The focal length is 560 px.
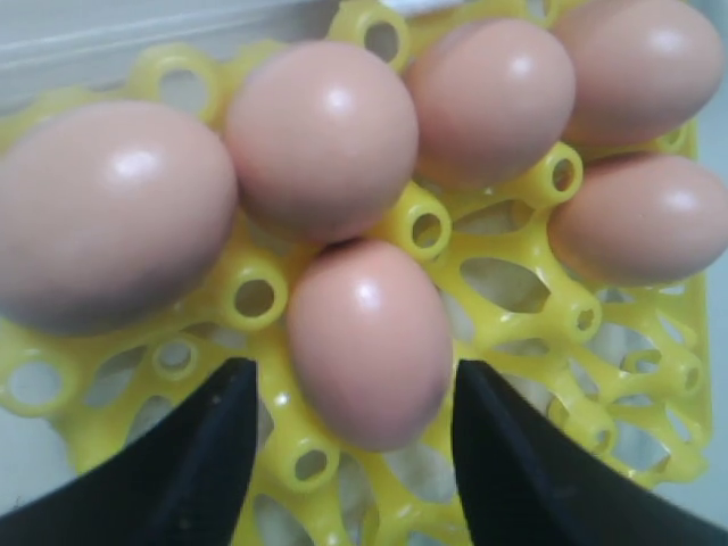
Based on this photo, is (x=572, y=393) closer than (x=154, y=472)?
No

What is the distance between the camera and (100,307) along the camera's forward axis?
0.322ft

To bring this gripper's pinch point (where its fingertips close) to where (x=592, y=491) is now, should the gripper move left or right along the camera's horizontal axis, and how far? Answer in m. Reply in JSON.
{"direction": "right", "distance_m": 0.030}

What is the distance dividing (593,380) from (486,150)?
109 mm

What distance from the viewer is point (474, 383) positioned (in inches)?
4.12

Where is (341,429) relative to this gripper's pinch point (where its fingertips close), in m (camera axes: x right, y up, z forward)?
(-0.004, -0.008, 0.004)

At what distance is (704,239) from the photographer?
159 millimetres

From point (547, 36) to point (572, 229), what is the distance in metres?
0.061

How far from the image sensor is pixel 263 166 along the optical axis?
108mm

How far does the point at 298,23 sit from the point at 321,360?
0.335 ft

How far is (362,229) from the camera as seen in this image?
123mm

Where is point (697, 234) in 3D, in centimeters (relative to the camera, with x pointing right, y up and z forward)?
(9.4, 0.4, 15.8)

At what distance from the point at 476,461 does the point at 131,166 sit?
8.0 cm

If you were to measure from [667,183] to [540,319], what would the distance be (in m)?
0.052

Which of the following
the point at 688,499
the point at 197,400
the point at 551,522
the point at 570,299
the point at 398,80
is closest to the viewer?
the point at 551,522

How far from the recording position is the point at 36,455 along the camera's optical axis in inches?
6.02

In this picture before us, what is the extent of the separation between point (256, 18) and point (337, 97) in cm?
7.2

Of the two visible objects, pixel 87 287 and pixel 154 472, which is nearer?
pixel 154 472

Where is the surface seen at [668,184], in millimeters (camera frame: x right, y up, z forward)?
(87, 18, 160)

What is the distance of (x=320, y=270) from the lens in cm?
12.5

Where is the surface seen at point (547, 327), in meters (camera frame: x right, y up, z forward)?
(0.057, -0.024, 0.172)

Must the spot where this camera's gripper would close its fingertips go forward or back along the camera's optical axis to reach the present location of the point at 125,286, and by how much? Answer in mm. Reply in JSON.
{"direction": "back", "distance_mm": 22}

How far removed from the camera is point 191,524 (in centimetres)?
7.6

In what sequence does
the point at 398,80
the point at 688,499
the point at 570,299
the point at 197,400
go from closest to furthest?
the point at 197,400, the point at 398,80, the point at 570,299, the point at 688,499

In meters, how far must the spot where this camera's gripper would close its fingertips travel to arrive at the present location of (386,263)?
0.030

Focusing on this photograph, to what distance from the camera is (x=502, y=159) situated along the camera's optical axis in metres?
0.133

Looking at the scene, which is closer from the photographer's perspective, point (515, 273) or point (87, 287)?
point (87, 287)
